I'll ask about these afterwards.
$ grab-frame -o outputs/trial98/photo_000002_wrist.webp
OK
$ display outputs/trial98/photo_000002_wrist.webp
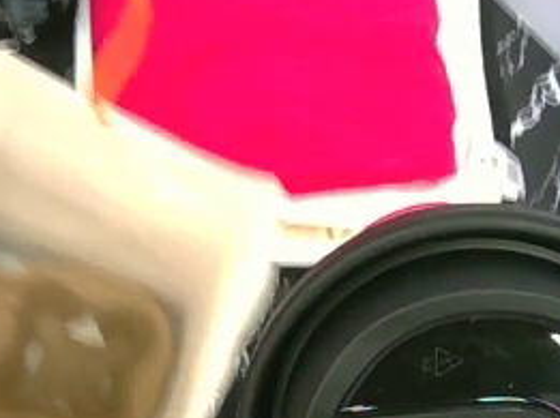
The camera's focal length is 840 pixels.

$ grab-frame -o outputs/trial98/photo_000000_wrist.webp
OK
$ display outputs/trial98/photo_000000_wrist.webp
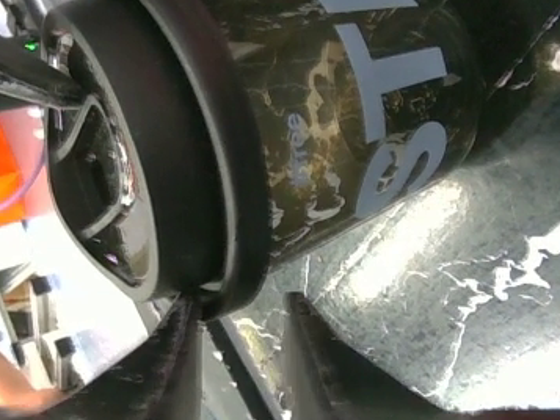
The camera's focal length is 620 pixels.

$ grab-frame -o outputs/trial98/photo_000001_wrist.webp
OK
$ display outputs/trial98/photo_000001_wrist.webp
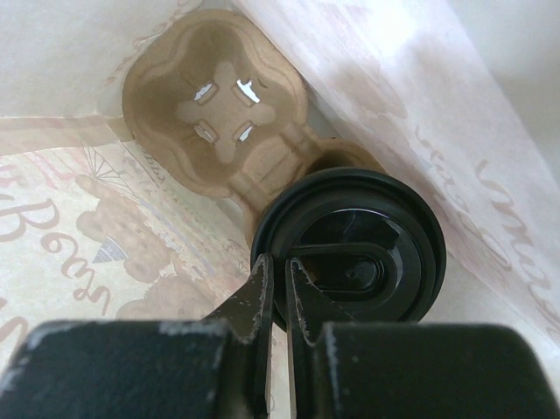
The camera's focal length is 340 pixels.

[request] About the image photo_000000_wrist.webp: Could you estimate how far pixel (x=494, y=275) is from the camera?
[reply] About 193 mm.
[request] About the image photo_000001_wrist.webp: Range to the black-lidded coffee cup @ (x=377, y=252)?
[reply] The black-lidded coffee cup @ (x=377, y=252) sits about 147 mm away.
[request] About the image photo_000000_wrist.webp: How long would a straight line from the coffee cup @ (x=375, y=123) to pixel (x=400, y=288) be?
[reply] Best guess: 108 mm.
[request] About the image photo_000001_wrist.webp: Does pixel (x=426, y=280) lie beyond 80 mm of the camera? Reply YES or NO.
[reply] YES
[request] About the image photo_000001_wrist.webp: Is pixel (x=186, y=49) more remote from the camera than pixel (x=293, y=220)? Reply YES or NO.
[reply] YES
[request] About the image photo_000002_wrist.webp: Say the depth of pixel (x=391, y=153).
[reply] Close to 544 mm.
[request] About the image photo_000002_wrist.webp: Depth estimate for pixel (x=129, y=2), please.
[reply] Pixel (x=129, y=2) sits about 529 mm away.
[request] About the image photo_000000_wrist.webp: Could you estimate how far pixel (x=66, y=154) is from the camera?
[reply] About 161 mm from the camera.
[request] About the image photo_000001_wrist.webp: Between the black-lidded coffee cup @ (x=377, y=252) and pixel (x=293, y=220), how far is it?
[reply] Best guess: 39 mm.
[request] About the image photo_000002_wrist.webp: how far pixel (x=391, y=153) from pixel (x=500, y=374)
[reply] Around 413 mm, point to point.
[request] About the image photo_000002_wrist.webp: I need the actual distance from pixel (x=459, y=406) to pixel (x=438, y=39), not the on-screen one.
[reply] My estimate is 485 mm.
